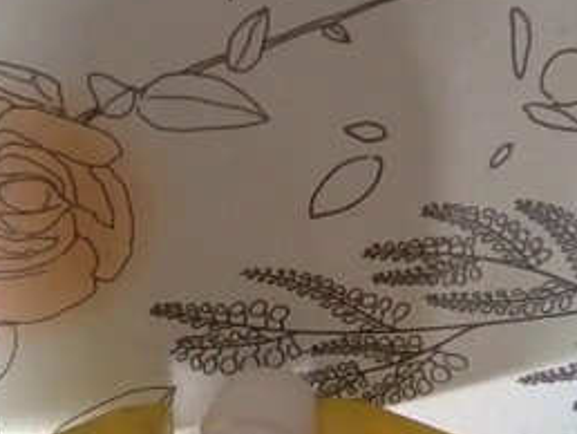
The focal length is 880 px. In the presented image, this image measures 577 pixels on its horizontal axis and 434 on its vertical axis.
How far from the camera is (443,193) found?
0.292 feet

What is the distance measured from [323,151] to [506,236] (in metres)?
0.022

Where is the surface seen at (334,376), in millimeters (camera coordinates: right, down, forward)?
(5, 17, 100)

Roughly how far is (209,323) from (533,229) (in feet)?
0.115

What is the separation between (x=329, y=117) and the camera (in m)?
0.083

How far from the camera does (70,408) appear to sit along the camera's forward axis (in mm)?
97

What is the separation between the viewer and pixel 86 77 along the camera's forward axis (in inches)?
3.04

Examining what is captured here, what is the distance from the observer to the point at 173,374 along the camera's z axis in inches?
3.81

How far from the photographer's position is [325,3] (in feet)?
0.251

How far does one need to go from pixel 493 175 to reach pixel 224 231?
1.07 inches

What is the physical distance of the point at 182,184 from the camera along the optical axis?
0.277 ft

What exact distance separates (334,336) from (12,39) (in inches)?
1.83

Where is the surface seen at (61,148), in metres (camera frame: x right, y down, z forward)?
(-0.021, -0.006, 0.081)

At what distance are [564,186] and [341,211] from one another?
2.3 centimetres

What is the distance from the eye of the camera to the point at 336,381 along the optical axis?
0.329 feet

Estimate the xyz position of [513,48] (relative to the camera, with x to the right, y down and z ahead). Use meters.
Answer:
(0.021, -0.016, 0.081)

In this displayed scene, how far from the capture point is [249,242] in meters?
0.089

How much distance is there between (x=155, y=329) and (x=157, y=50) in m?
0.031

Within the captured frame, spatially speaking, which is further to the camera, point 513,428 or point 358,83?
point 513,428
